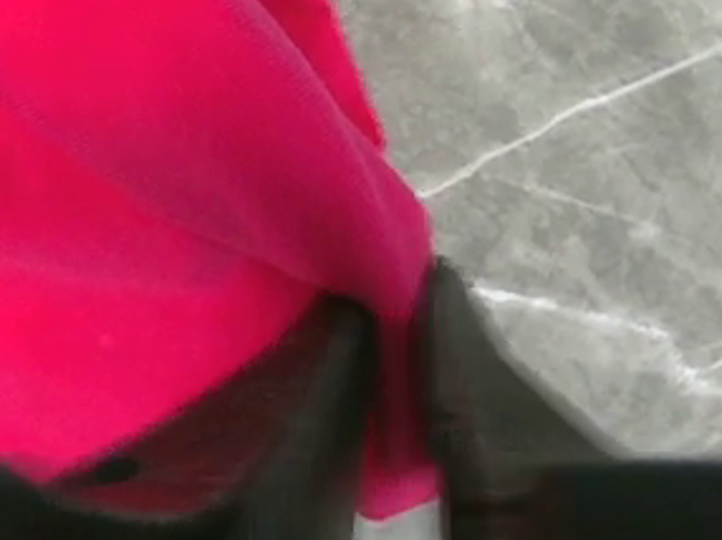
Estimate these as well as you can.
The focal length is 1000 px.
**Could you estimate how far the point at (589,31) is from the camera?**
approximately 23.6 cm

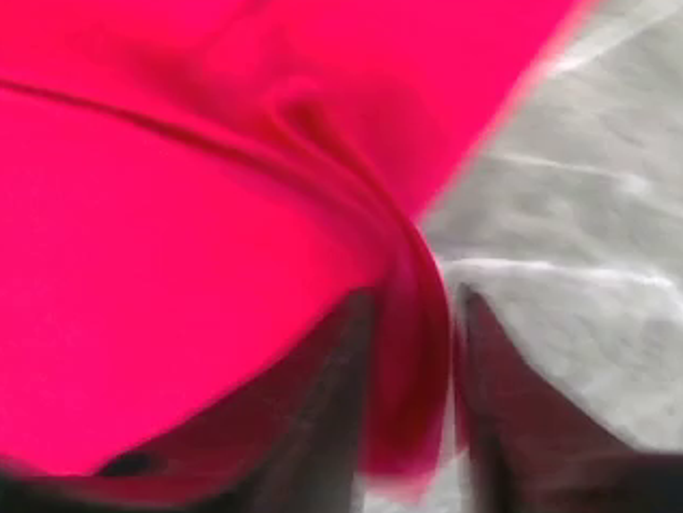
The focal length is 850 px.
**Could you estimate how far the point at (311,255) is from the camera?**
approximately 20.3 cm

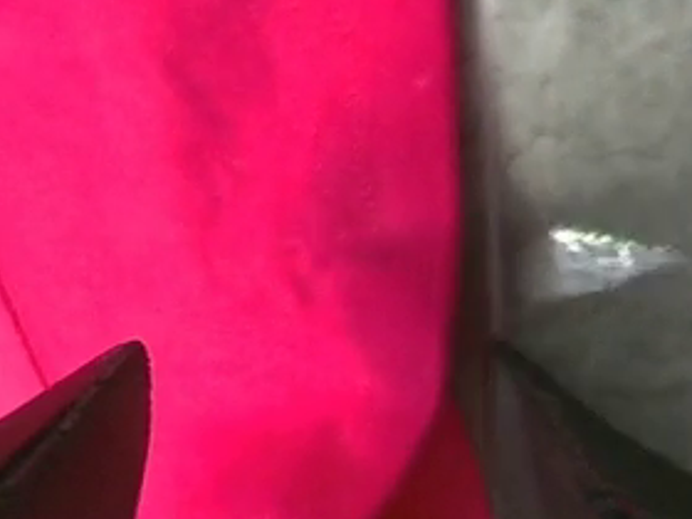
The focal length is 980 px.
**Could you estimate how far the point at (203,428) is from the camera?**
approximately 19.1 cm

